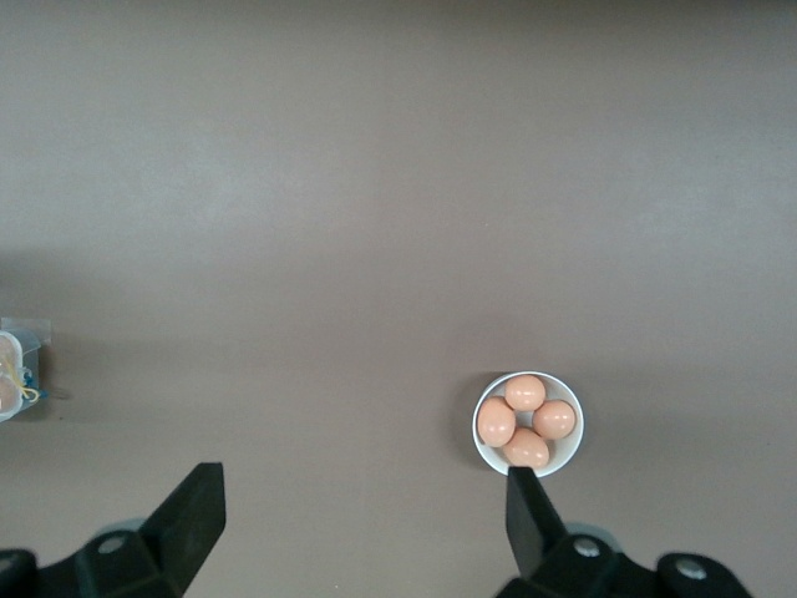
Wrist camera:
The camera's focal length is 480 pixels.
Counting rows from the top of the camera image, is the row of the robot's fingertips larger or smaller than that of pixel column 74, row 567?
The row number is smaller for the robot's fingertips.
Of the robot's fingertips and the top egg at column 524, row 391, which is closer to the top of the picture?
The top egg at column 524, row 391 is nearer the top of the picture than the robot's fingertips.
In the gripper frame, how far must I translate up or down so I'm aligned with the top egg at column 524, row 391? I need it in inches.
The TCP, moving up or down in the gripper frame to center on the top egg at column 524, row 391, needs to go 3.0 in down.
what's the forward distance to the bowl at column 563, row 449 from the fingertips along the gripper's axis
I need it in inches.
13.4 in forward.
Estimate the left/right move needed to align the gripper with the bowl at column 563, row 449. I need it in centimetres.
Roughly 19.0 cm to the right for the bowl at column 563, row 449.
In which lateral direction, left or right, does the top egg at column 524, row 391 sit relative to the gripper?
The answer is right.
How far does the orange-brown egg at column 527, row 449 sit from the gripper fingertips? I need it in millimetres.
roughly 382 mm
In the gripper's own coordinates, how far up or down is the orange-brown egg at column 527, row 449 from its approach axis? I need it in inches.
For the arm to point straight at the orange-brown egg at column 527, row 449, its up/down shift in the end effector's frame is 5.3 in down.
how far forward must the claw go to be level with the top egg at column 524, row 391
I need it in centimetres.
Roughly 34.0 cm.
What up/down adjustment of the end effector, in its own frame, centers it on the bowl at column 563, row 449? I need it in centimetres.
In the gripper's own frame, the vertical correction needed to align with the bowl at column 563, row 449 is 14.2 cm down.
